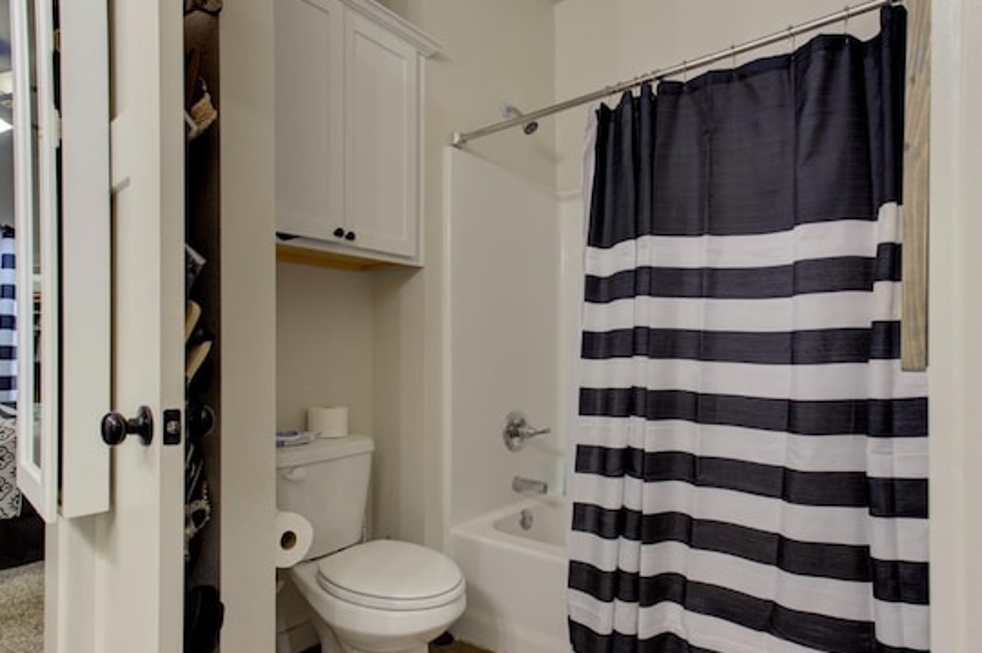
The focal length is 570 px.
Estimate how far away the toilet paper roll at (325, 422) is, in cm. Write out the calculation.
Edges: (306, 422), (348, 422)
True size ~ 14.8 cm
Size in pixels = 348 - 306 = 42 px
Distance = focal length * true size / size in pixels = 570 * 14.8 / 42 = 200.9 cm
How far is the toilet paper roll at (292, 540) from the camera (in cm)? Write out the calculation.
Edges: (291, 511), (291, 568)
True size ~ 14.0 cm
Size in pixels = 568 - 511 = 57 px
Distance = focal length * true size / size in pixels = 570 * 14.0 / 57 = 140.0 cm
